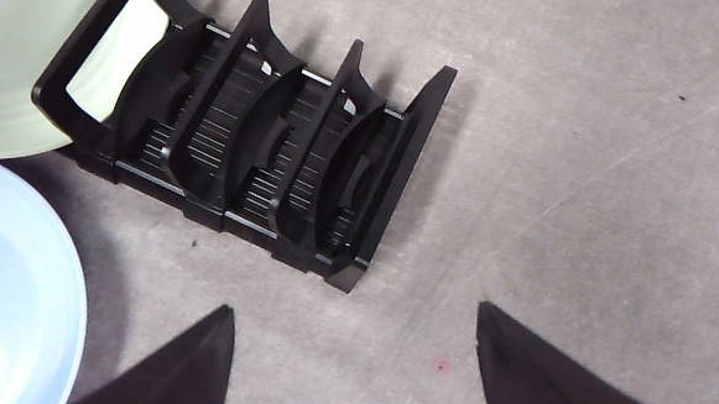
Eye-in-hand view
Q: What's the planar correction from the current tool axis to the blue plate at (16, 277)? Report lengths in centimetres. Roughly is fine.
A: Left by 18 centimeters and down by 8 centimeters.
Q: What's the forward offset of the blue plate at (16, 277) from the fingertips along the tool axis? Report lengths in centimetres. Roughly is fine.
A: Approximately 16 centimeters.
